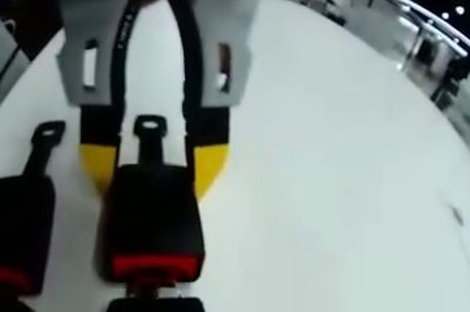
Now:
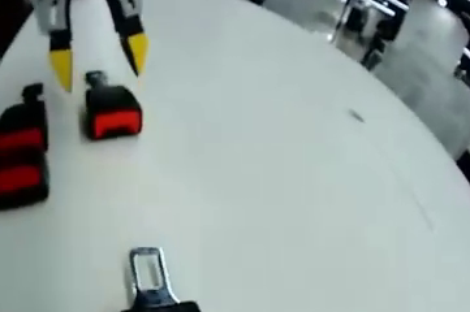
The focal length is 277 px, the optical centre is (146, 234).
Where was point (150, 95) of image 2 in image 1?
[225, 177]
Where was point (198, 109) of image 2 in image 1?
[294, 219]
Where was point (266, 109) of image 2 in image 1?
[377, 218]
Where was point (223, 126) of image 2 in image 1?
[324, 261]
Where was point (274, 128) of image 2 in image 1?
[383, 259]
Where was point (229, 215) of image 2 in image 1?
out of view
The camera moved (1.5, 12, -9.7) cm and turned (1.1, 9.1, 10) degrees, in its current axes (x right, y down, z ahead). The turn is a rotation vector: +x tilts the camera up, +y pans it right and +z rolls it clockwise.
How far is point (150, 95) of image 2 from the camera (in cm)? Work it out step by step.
Match in image 1: (225, 177)
Lens distortion: too large to triangulate
Estimated depth ≈ 30.1 cm
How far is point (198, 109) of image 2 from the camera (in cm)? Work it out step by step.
Match in image 1: (294, 219)
Lens distortion: too large to triangulate
Estimated depth ≈ 29.2 cm
